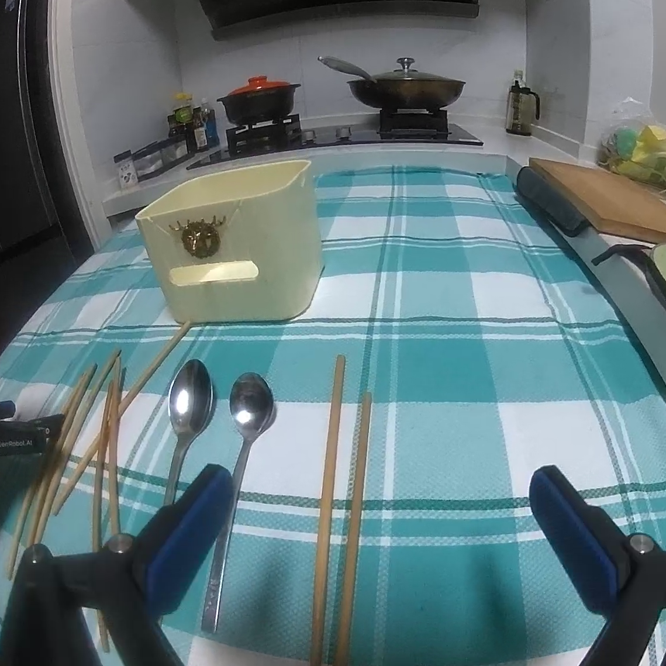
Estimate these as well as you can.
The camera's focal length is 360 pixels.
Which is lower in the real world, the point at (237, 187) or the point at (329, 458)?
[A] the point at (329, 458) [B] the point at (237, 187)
[A] the point at (329, 458)

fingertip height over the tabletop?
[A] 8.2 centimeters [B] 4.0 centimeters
[A] 8.2 centimeters

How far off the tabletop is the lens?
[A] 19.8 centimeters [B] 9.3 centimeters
[A] 19.8 centimeters

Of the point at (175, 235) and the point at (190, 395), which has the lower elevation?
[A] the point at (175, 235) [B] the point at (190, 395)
[B] the point at (190, 395)

